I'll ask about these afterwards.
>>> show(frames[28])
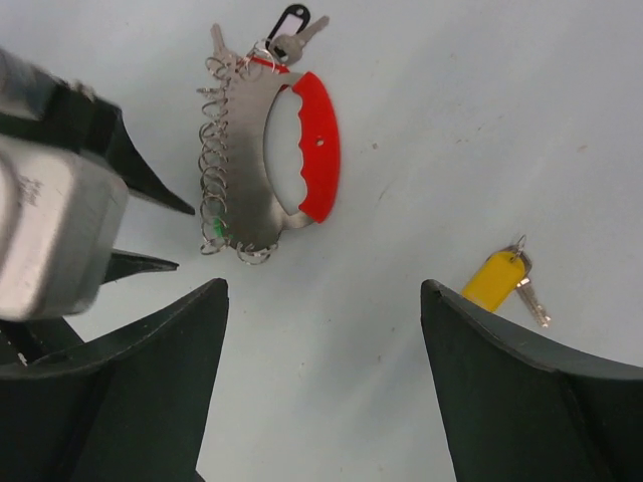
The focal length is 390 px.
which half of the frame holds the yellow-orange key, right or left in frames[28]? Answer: Right
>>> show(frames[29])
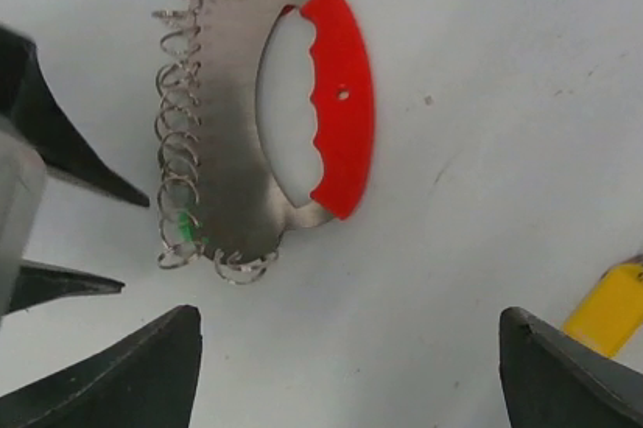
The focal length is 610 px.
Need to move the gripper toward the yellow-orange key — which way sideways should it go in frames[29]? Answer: Right
